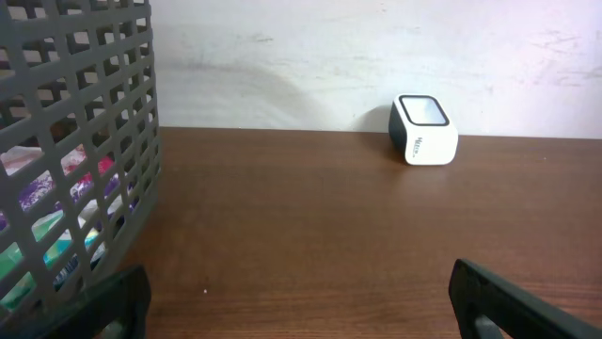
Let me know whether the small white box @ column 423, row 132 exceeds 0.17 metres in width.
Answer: No.
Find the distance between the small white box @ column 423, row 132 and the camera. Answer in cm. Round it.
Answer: Somewhere near 50 centimetres.
